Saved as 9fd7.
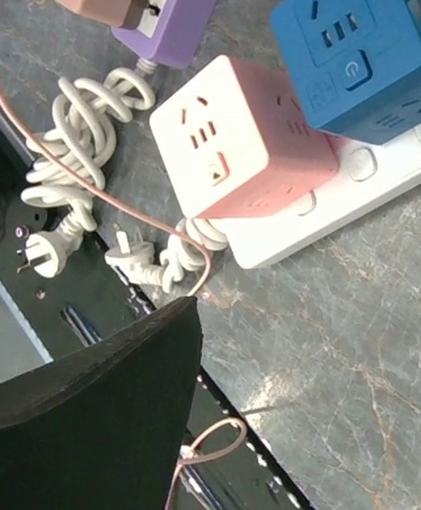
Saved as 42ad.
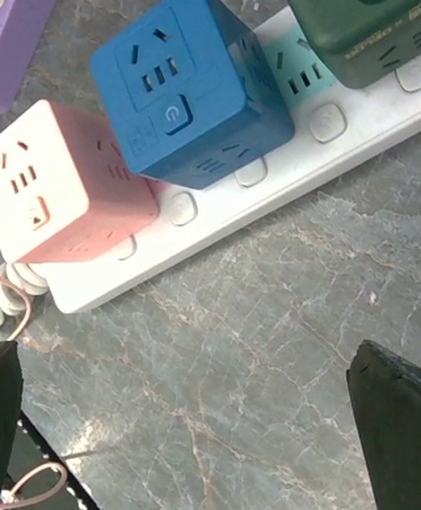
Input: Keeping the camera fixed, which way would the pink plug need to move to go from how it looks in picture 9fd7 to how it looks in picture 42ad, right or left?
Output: left
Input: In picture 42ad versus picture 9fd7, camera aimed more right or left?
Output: right
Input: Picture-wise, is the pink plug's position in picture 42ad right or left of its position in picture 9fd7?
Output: left
